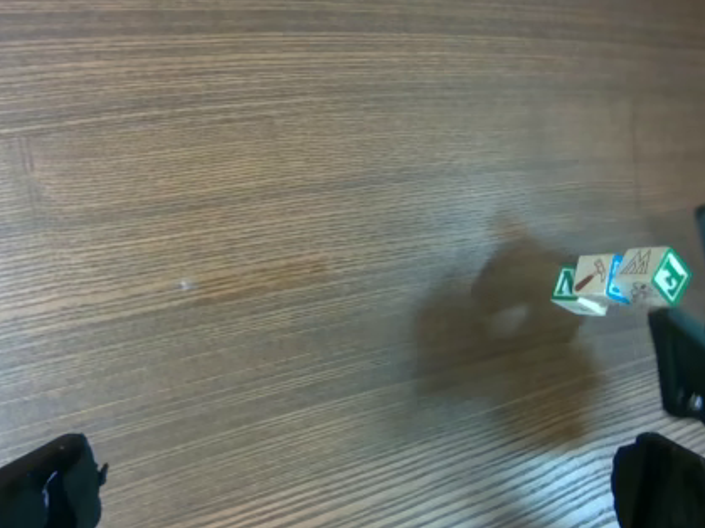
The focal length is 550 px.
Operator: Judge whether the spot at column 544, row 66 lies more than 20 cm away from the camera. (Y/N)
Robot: Y.
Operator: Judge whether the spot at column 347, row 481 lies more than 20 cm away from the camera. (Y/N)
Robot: Y.
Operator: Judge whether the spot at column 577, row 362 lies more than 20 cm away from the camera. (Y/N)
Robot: Y.
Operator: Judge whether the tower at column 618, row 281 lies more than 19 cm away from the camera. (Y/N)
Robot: Y.
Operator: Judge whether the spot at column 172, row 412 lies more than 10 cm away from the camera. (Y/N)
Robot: Y.
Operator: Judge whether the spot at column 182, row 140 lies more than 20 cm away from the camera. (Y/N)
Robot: Y.
